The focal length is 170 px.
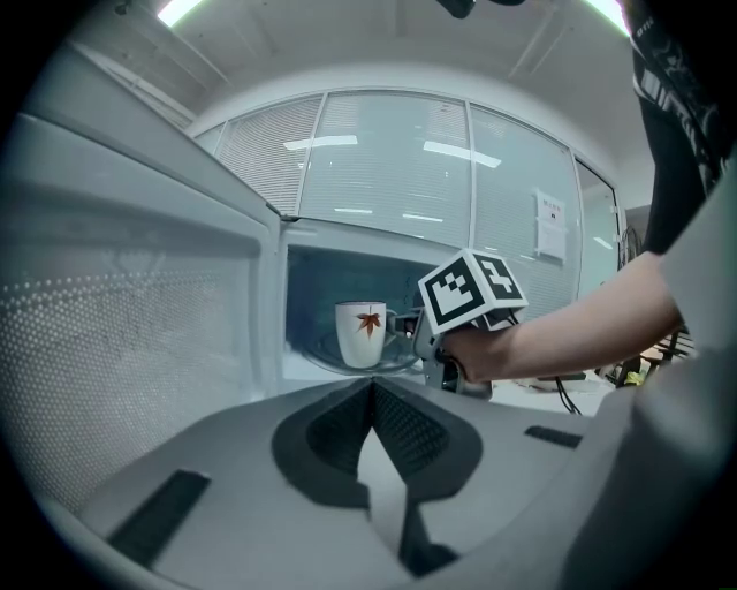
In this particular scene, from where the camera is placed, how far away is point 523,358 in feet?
0.43

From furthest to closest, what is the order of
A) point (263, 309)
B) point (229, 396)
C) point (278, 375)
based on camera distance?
point (278, 375) > point (263, 309) > point (229, 396)

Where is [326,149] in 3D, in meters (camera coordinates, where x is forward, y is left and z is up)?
(0.953, 0.288, 0.977)

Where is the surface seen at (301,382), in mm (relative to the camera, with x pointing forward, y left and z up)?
(216, 94, -121)

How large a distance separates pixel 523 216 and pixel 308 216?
1421 millimetres

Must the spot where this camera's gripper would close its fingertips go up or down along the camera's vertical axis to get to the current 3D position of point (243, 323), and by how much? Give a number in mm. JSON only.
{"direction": "up", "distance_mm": 27}

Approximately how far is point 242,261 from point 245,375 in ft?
0.35

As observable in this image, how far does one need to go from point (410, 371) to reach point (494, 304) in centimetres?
20.0

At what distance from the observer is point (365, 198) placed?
0.96m

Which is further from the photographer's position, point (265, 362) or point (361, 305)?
point (361, 305)

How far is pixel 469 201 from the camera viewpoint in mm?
904

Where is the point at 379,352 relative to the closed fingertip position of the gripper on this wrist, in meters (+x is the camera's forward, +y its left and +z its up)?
(0.164, -0.008, -0.041)

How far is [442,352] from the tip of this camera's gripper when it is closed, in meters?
0.09

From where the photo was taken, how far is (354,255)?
0.747 feet

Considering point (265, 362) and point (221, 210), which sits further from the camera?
point (265, 362)

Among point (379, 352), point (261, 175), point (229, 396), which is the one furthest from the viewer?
point (261, 175)

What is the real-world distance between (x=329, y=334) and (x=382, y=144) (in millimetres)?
1196

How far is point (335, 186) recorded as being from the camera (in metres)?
0.97

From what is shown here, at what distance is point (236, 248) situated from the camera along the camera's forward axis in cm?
11.2

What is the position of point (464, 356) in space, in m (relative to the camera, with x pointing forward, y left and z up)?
(0.163, -0.099, -0.065)

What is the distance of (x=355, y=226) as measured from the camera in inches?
8.19

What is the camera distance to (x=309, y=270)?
43.9 centimetres

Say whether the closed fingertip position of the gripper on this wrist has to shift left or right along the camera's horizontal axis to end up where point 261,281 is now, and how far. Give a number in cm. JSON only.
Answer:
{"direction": "left", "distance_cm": 11.1}

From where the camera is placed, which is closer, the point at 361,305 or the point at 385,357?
the point at 361,305

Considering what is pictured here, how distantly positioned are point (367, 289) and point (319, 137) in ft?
4.02

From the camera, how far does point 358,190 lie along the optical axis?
3.152ft

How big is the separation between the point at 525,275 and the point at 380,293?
1.168 ft
